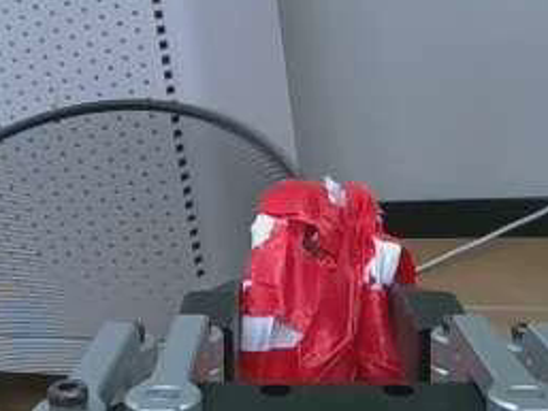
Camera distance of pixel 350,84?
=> Around 1.238 m.
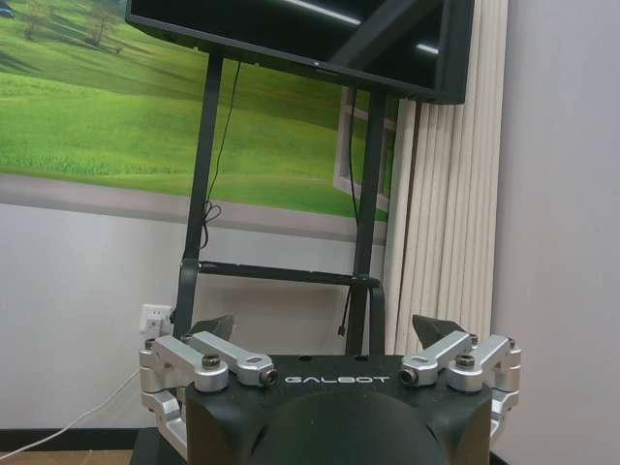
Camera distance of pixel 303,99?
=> Around 1.268 m.
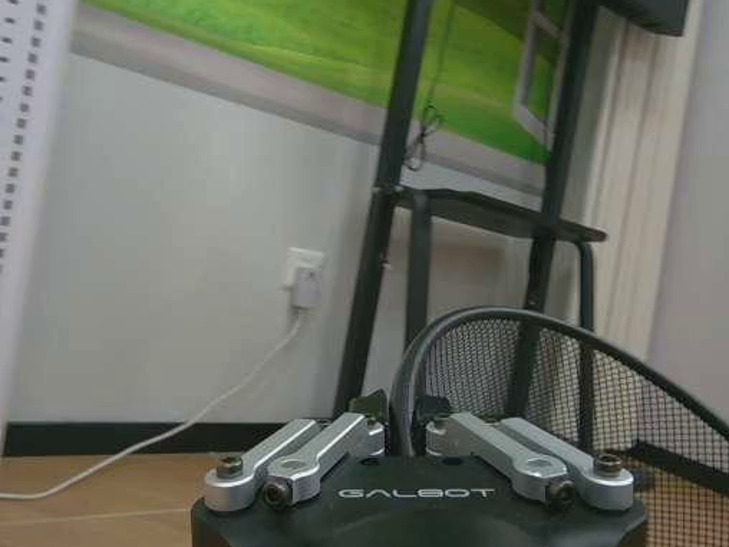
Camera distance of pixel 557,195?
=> Around 1.421 m.
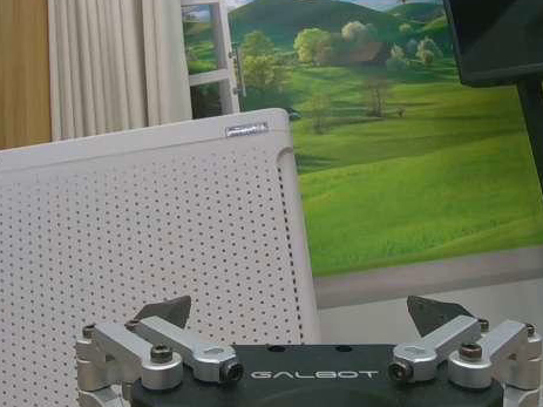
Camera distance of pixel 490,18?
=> Around 1.020 m.
